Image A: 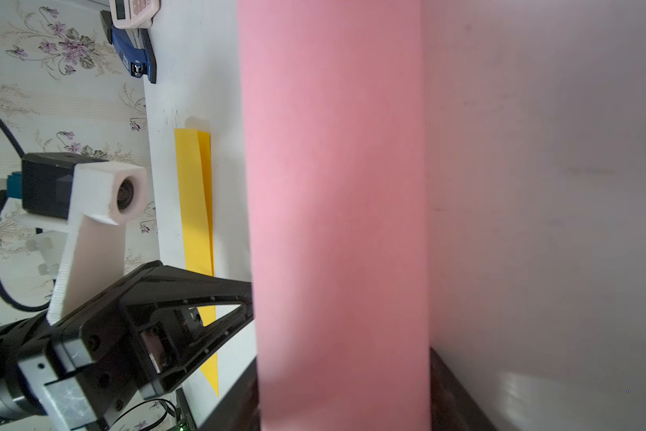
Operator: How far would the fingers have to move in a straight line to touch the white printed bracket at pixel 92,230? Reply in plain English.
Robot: 15.7cm away.
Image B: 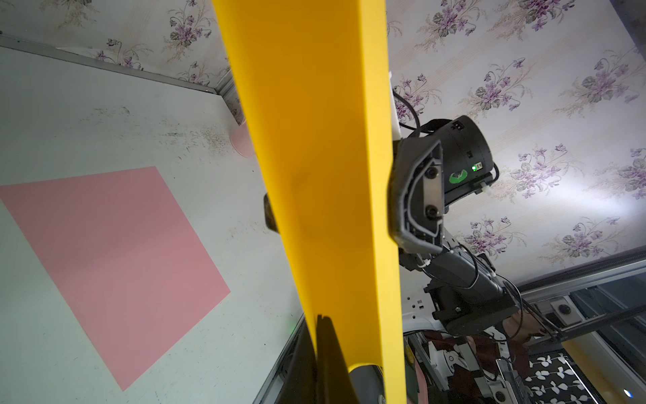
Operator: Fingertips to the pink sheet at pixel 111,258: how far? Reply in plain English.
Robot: roughly 41.6cm
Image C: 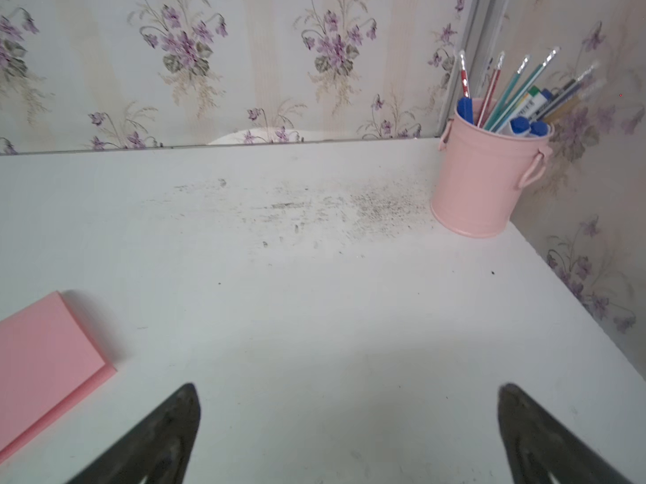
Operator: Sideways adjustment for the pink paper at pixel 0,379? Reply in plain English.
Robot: Roughly 24.4cm left.
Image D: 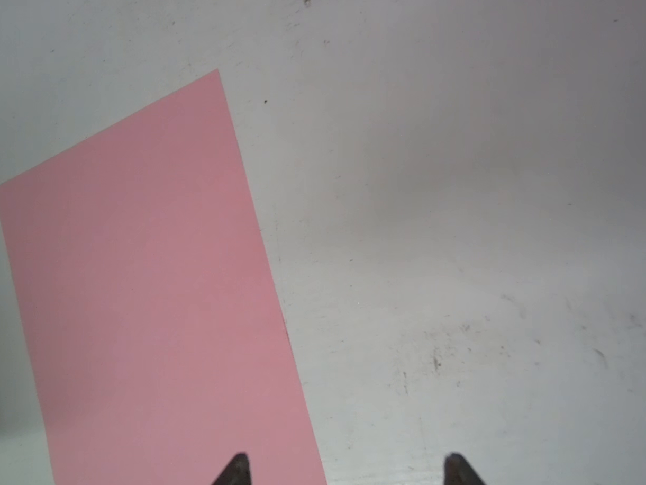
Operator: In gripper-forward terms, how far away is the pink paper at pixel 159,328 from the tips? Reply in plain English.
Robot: About 13.7cm.
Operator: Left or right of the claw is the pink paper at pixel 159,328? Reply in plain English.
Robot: Left.
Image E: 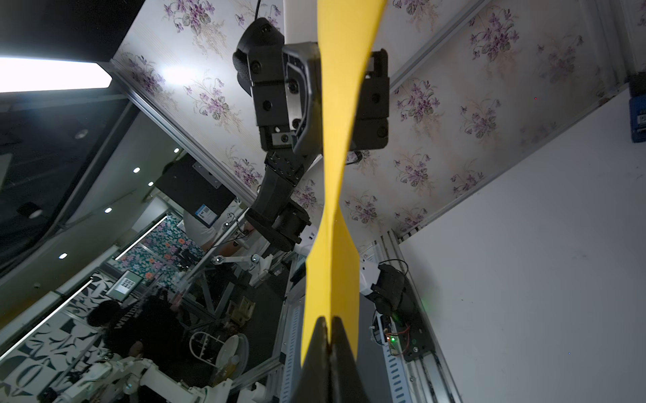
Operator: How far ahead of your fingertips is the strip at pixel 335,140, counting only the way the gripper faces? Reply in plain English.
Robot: Looks like 1.2cm.
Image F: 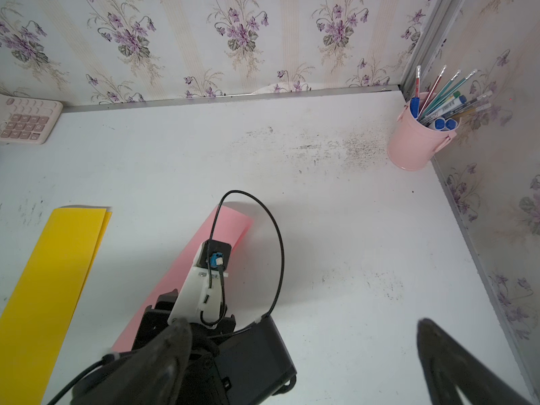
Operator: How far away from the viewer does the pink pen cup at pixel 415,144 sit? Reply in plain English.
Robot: Looks like 44.6cm.
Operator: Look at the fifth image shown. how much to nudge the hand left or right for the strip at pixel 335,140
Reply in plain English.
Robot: For the strip at pixel 335,140: 0.3cm right.
